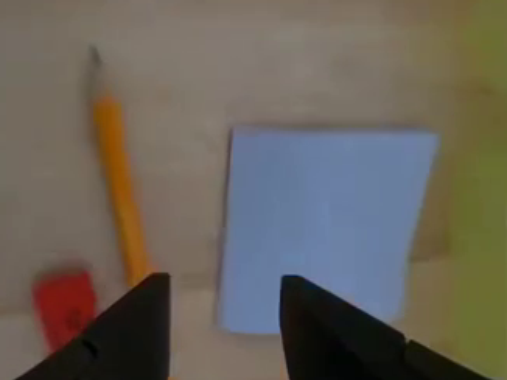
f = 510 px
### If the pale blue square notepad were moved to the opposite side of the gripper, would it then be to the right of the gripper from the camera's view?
no

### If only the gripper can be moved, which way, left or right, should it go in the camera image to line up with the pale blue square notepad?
right

